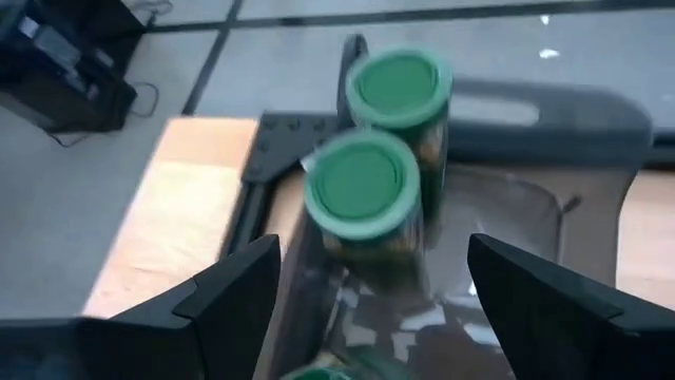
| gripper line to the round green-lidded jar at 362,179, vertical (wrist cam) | 1.6 centimeters up |
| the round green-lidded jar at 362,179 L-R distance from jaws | 0.2 centimeters left |
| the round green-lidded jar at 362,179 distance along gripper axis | 2.5 centimeters |
